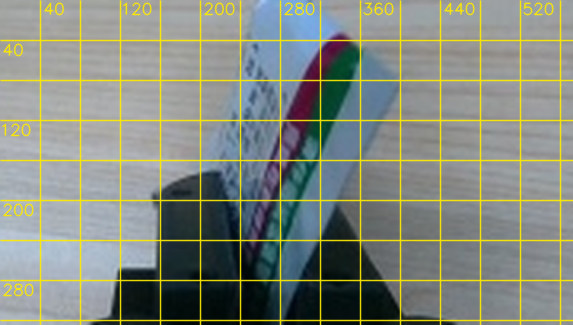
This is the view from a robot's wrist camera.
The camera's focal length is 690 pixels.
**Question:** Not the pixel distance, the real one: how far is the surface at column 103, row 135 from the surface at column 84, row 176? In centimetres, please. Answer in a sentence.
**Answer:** The actual distance between the surface at column 103, row 135 and the surface at column 84, row 176 is close to 1.2 cm.

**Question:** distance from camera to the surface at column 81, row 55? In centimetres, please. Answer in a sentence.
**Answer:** In this image, the depth of the surface at column 81, row 55 is roughly 17.9 cm.

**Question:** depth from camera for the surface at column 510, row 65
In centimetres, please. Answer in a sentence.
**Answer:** Along the camera's viewing axis, the surface at column 510, row 65 is 17.5 cm out.

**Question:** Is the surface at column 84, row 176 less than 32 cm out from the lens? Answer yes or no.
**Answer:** yes

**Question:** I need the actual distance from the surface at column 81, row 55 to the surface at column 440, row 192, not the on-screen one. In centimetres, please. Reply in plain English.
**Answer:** Straight-line distance, the surface at column 81, row 55 to the surface at column 440, row 192: 9.7 cm.

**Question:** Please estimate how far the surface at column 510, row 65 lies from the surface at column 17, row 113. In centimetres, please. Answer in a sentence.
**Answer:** Going straight from the surface at column 510, row 65 to the surface at column 17, row 113 covers 12.1 cm.

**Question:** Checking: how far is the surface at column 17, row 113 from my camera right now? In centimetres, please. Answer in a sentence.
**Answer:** The camera sees the surface at column 17, row 113 at a depth of 16.9 cm.

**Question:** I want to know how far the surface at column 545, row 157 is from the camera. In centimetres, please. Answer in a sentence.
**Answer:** From the viewpoint of this photo, the surface at column 545, row 157 is 16.0 cm away.

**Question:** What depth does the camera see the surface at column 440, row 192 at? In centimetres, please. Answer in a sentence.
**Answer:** From the lens, the surface at column 440, row 192 is about 15.5 cm away.

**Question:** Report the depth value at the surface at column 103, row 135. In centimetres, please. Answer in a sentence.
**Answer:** The range from the camera to the surface at column 103, row 135 is 16.5 cm.

